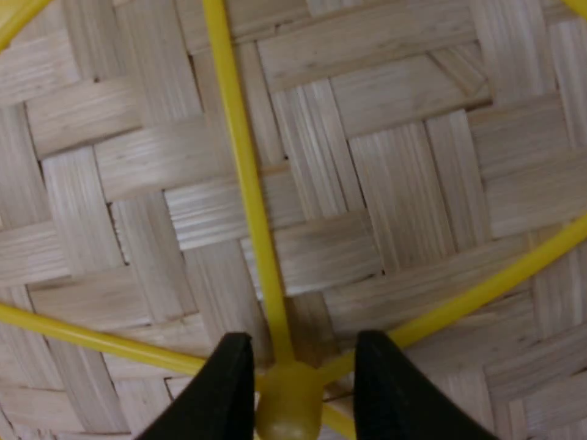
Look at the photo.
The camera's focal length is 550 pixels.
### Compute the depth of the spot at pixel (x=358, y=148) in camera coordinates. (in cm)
11.9 centimetres

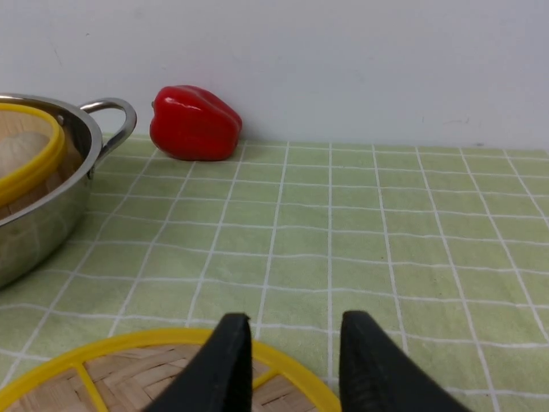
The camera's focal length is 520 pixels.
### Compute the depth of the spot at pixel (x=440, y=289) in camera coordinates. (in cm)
34.7 centimetres

